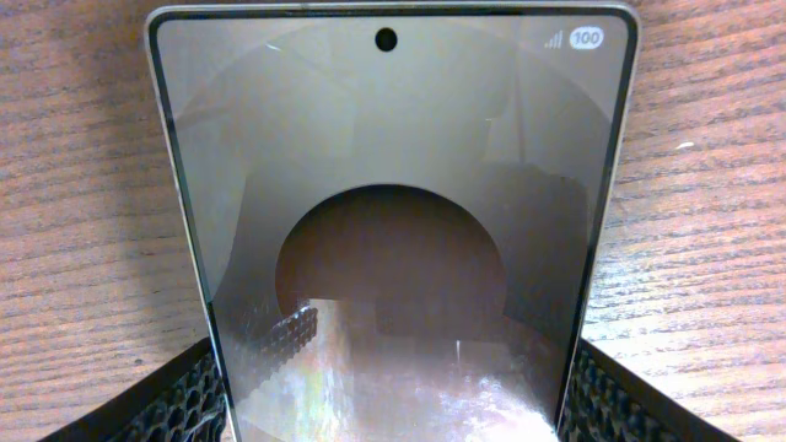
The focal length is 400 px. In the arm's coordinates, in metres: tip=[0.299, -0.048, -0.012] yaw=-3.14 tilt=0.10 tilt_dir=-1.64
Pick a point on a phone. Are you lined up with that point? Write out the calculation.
Phone: at (394, 130)
Where the gripper would land: (392, 362)
Error right in the image ~ -0.001 m
Error up in the image ~ 0.055 m
Image right, in the arm's axes = (cos(yaw), sin(yaw)) = (cos(-3.14), sin(-3.14)) = (-1.000, -0.002)
Image up, in the arm's axes = (-sin(yaw), cos(yaw)) = (0.002, -1.000)
Move = error right * image right + error up * image up = -0.001 * (-1.000, -0.002) + 0.055 * (0.002, -1.000) = (0.001, -0.055) m
Goal = tip + move = (0.299, -0.048) + (0.001, -0.055) = (0.300, -0.103) m
Distance to move = sqrt(0.001**2 + (-0.055)**2) = 0.055 m
Lined up (within 0.02 m)? 0.055 >= 0.02, so no
